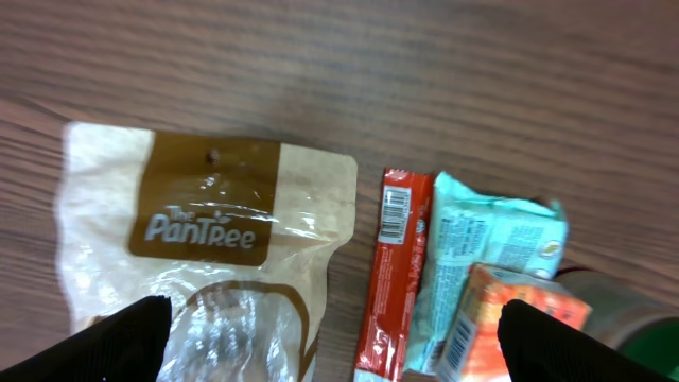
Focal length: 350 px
[request] How far is point x=71, y=343 from where the picture was taken, in m?
[reply] about 0.066 m
[request] Give the 3D distance separating point x=71, y=343 and point x=542, y=340. In m, please.
[reply] about 0.097 m
[request] Could you work out the distance between point x=457, y=235 and point x=298, y=63, in m?
[reply] about 0.125 m
[request] i need the depth for point x=466, y=46
In m, please.
[reply] about 0.190 m
[request] Range to point x=298, y=63, in m?
[reply] about 0.184 m
[request] need distance point x=466, y=46 to point x=244, y=91
In m, please.
[reply] about 0.124 m
[request] is point x=542, y=340 nearer to camera compared to point x=457, y=235
True or false?
[reply] true
[request] For this image, determine the depth of point x=221, y=224. In m, please.
[reply] about 0.175 m
